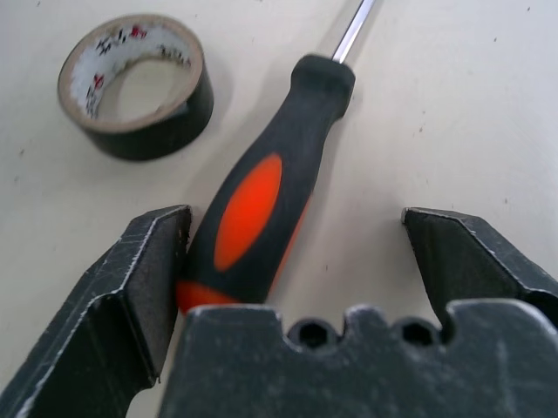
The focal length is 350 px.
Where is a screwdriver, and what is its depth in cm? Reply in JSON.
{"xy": [241, 246], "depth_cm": 8.6}
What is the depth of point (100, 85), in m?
0.121
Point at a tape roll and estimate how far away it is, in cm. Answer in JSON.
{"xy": [128, 39], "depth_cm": 12.1}
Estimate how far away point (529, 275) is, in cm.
6.1
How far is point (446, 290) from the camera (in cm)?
8.0
